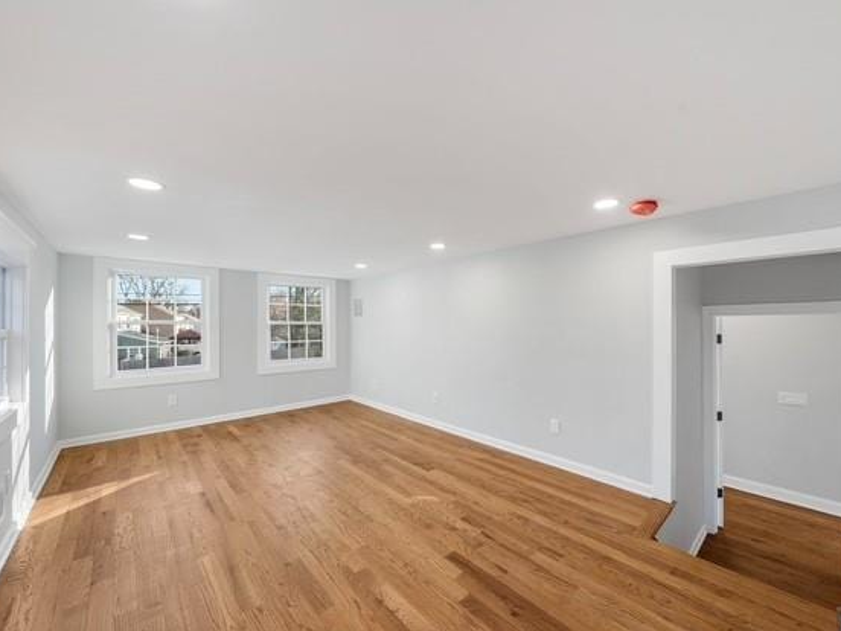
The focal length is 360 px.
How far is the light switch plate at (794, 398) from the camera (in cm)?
388.9
